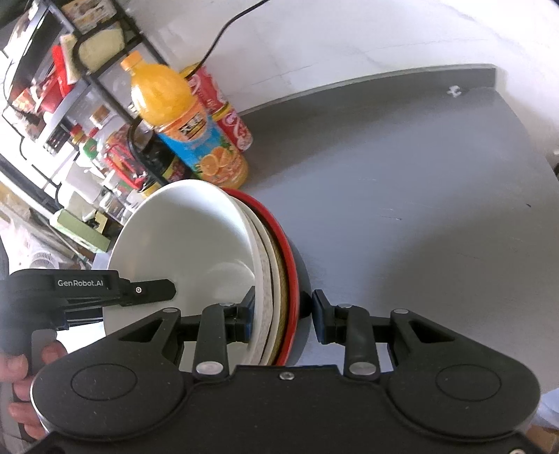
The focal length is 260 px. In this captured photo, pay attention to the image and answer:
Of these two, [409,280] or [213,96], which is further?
[213,96]

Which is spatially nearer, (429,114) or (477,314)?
(477,314)

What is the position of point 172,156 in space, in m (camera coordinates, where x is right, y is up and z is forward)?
(-0.190, 0.123, 0.385)

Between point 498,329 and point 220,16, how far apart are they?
0.489m

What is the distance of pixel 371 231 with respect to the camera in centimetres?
26.7

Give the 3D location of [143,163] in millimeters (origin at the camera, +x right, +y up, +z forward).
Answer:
(-213, 100, 332)

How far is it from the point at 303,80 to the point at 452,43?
245 mm

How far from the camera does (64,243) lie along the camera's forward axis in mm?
993

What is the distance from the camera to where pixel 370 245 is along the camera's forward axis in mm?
260

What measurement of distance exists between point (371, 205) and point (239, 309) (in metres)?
0.223

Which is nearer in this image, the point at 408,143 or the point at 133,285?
the point at 133,285

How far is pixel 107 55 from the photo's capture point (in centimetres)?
25.1

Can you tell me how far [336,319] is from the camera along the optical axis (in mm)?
97

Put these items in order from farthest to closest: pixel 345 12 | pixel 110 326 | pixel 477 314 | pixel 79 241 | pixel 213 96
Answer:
pixel 79 241 > pixel 213 96 > pixel 345 12 > pixel 477 314 > pixel 110 326

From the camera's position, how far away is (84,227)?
49.0cm

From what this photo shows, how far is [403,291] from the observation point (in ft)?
0.731

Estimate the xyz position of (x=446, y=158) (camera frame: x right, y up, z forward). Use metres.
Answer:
(0.196, 0.090, 0.269)

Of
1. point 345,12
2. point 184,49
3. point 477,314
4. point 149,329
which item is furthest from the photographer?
point 184,49

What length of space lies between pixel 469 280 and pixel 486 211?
0.082m

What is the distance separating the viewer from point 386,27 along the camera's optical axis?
25.0 centimetres

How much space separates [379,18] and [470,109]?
0.187 meters

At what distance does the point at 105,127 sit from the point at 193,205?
0.930 feet

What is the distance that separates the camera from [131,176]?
358 mm
